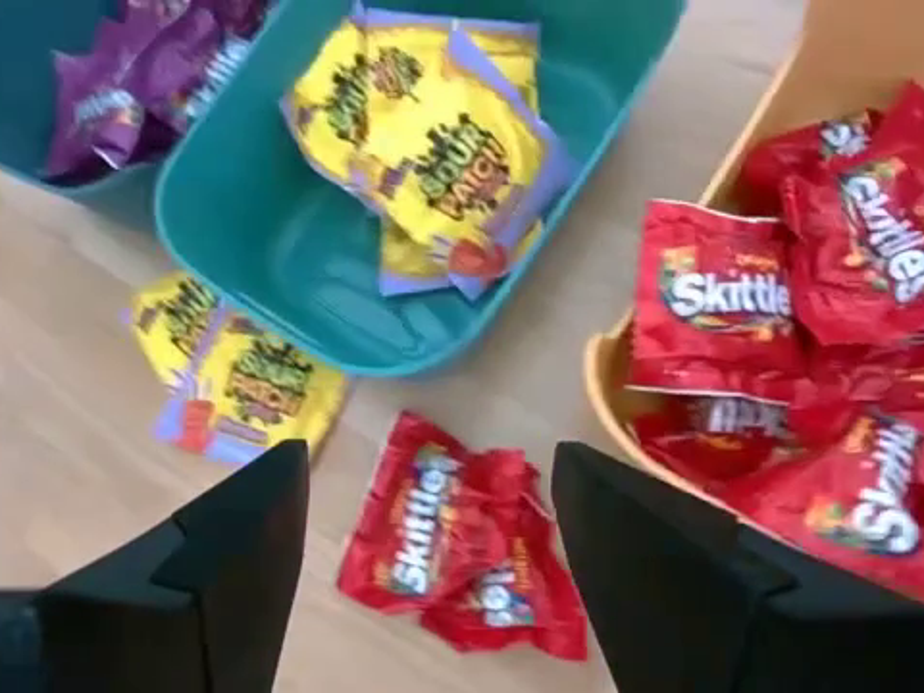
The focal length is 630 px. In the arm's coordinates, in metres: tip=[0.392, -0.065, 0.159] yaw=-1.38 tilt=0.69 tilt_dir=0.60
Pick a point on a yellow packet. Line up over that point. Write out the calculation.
Yellow packet: at (230, 385)
Where the gripper would land: (515, 490)
Gap right in the image ≈ -0.131 m
Gap up in the image ≈ 0.050 m
Image right, in the arm's axes = (cos(yaw), sin(yaw)) = (cos(-1.38), sin(-1.38)) = (0.190, -0.982)
Image up, in the arm's axes = (-sin(yaw), cos(yaw)) = (0.982, 0.190)
Move = gap right · image right + gap up · image up = -0.131 · (0.190, -0.982) + 0.050 · (0.982, 0.190) = (0.024, 0.138) m
New position = tip + move = (0.392, -0.065) + (0.024, 0.138) = (0.416, 0.073) m
Distance to move = √(0.024² + 0.138²) = 0.140 m
Lined up before the move (within 0.02 m)? 0.140 ≥ 0.02, so no
